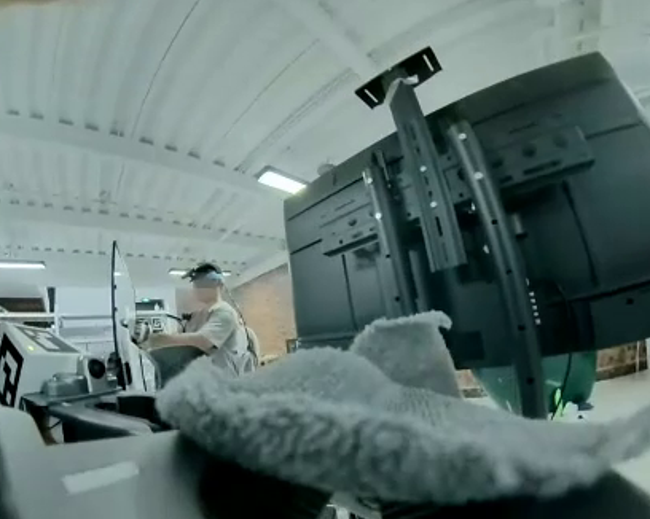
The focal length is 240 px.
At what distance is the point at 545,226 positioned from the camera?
37.3 cm

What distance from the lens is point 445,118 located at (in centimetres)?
56.7

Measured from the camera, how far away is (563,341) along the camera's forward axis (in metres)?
0.32

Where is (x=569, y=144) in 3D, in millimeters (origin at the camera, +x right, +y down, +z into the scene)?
(442, -230, 292)

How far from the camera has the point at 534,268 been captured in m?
0.38

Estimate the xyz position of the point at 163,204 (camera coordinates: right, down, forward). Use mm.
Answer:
(-2088, -719, 2864)

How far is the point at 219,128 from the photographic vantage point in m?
1.96

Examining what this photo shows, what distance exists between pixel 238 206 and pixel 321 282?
9.342ft

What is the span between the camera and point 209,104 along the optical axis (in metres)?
1.70

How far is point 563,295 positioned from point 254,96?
7.171 feet

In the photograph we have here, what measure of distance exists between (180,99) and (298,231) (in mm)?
1670

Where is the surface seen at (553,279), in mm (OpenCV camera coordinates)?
(449, 33, 351)

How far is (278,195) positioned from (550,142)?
2943 mm

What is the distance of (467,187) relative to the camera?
1.317 feet

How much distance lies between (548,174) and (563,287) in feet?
0.73

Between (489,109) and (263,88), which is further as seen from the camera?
(263,88)

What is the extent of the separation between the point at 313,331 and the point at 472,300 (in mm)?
530

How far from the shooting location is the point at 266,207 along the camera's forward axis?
341.8 cm

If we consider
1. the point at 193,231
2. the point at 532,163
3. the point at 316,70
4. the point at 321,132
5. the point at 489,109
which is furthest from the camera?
the point at 193,231

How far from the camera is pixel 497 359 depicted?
38.6 cm

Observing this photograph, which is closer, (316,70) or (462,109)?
(462,109)

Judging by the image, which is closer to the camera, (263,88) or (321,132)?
(263,88)

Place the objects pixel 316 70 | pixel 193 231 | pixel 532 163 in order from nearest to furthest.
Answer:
pixel 532 163, pixel 316 70, pixel 193 231
